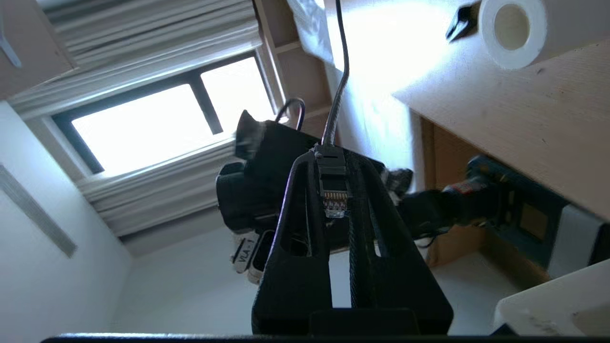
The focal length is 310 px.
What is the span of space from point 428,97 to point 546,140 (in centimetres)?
26.6

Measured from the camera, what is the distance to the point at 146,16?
2.224m

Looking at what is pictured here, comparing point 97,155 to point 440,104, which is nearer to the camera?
point 440,104

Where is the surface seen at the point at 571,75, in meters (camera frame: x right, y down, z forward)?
(0.277, -0.102, 0.317)

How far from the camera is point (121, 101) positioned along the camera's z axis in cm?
265.3

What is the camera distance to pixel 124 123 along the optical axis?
273.5 cm

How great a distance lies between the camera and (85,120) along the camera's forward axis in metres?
2.660

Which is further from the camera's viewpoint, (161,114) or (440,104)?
(161,114)

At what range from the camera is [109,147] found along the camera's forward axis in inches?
109.94

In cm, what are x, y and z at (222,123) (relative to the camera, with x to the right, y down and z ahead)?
(-80.7, -47.1, 292.8)

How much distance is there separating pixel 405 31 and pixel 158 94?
2.620 meters

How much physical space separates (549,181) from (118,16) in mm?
2701

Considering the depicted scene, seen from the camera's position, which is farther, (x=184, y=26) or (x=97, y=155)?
(x=97, y=155)

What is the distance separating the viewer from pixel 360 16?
78.3 cm

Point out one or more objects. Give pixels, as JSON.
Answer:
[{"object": "cardboard-brown box", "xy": [467, 237]}, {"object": "window", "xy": [157, 123]}]

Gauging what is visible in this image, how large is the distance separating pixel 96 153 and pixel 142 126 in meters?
0.495

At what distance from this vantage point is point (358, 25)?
81.9cm

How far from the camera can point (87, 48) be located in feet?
7.240
